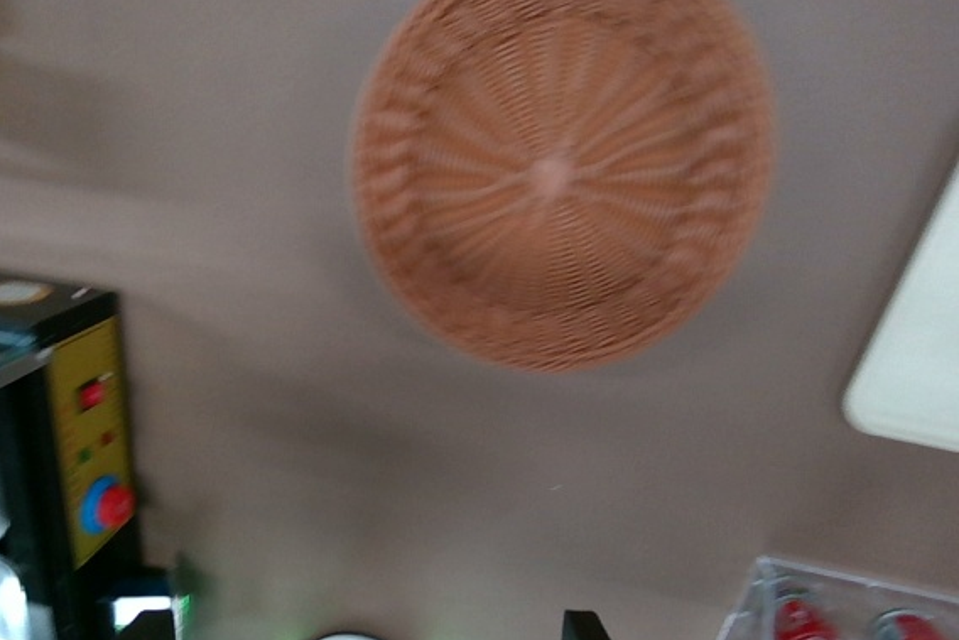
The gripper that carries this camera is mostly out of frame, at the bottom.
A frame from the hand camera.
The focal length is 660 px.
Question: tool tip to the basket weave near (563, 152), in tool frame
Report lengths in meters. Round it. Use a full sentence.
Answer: I'd say 0.12 m to the right, 0.19 m up and 0.38 m forward.

